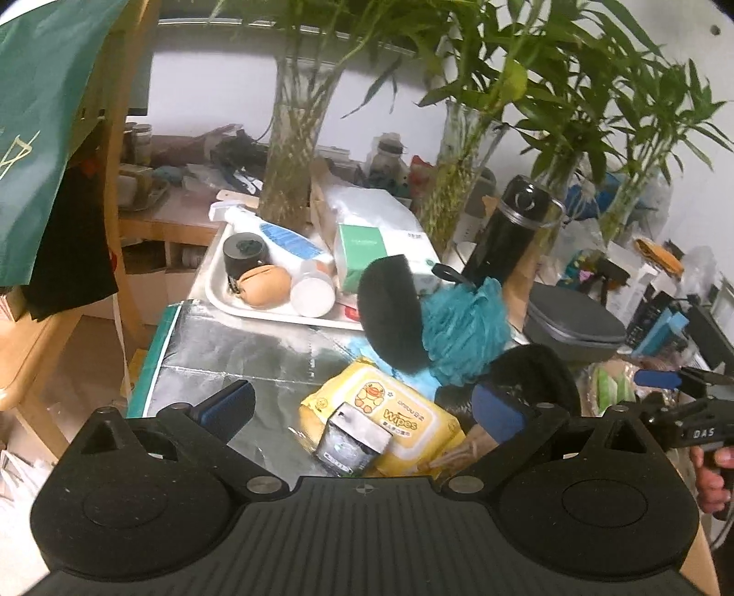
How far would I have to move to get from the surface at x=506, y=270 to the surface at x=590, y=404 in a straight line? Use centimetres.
25.7
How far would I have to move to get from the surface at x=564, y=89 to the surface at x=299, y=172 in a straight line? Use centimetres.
42.0
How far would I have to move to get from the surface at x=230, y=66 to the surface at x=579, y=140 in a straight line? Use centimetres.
89.2
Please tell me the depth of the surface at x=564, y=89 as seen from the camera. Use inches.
13.9
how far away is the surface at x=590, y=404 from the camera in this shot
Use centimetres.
42.7
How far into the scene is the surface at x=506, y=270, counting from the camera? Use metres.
0.424
